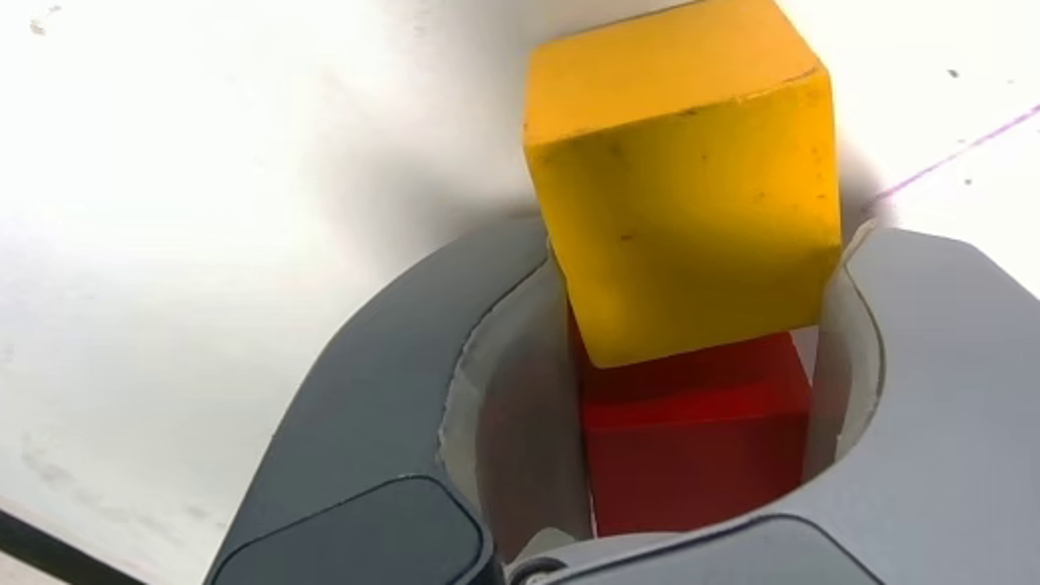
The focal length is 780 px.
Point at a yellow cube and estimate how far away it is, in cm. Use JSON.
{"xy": [681, 120], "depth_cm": 9.4}
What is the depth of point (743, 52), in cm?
10.3
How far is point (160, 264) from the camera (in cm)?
16.1
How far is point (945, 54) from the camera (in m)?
0.13
